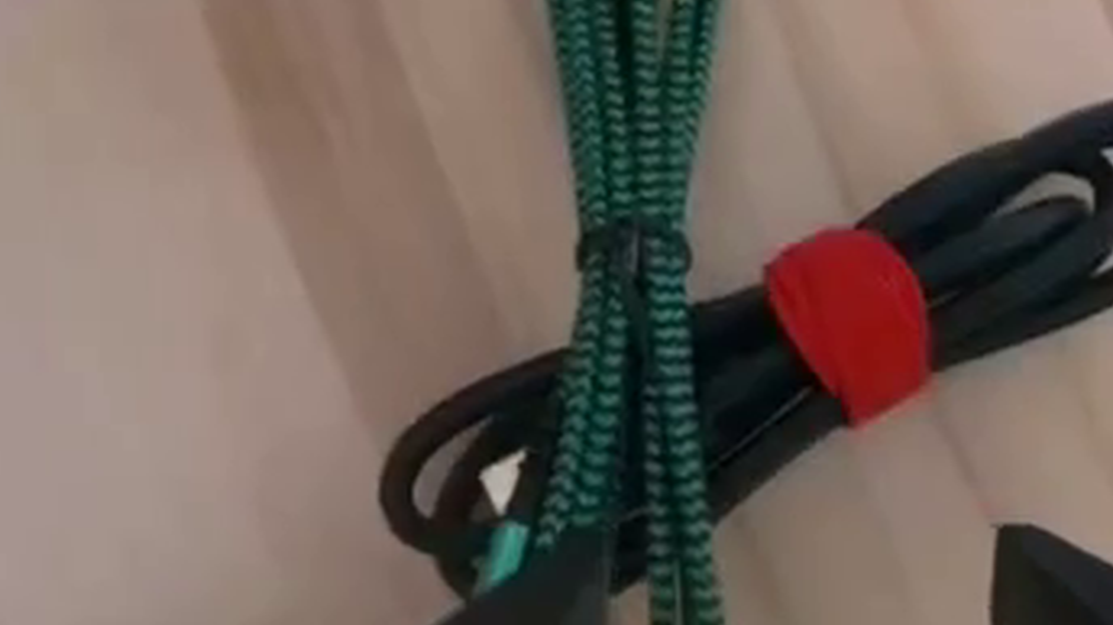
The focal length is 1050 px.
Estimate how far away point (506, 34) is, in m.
0.173
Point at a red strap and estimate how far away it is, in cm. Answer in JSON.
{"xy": [842, 286], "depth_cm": 14.9}
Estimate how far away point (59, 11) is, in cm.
16.8
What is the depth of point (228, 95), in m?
0.169
